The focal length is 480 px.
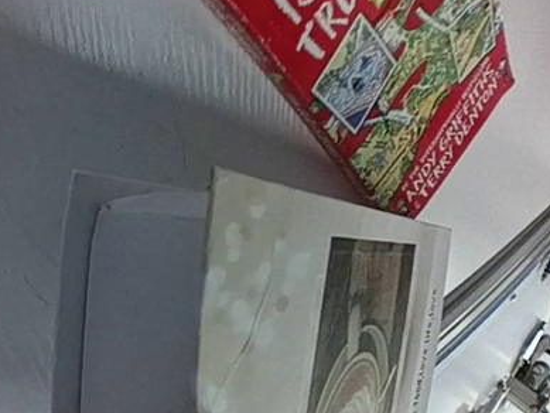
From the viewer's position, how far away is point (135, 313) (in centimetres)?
9.5

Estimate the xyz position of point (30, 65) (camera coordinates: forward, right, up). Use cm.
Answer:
(12.2, -7.0, 4.1)

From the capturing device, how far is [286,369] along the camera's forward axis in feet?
0.38

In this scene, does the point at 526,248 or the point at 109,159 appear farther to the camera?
the point at 526,248

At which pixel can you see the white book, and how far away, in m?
[330,338], 0.135 m

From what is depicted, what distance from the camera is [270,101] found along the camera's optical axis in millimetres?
188

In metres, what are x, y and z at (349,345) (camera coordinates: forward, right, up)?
(0.149, 0.025, -0.044)

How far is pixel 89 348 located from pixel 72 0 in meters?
0.10

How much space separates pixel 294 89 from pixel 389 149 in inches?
2.93

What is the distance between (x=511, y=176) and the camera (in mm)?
417

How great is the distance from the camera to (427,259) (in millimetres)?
216

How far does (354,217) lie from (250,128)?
66mm

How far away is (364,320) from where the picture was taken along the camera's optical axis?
0.515ft

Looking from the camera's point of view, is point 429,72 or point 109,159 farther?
point 429,72

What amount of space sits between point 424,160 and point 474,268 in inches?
9.67

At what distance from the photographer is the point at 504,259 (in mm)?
513

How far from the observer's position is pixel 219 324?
0.09 m

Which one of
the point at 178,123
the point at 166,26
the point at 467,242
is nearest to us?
the point at 166,26
